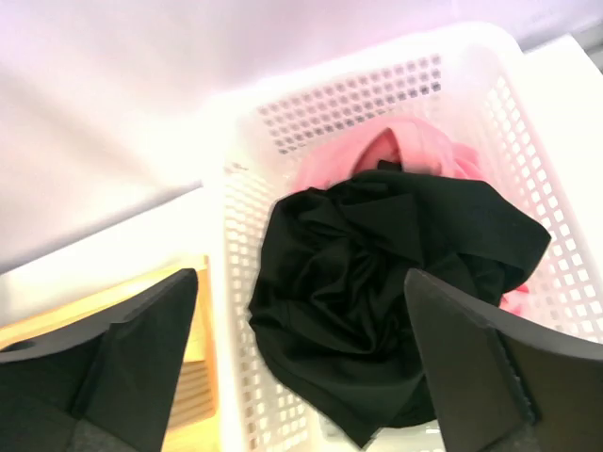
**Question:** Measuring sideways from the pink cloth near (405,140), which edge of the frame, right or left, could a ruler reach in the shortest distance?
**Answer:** Right

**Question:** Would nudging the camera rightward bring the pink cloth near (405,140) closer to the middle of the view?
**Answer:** Yes

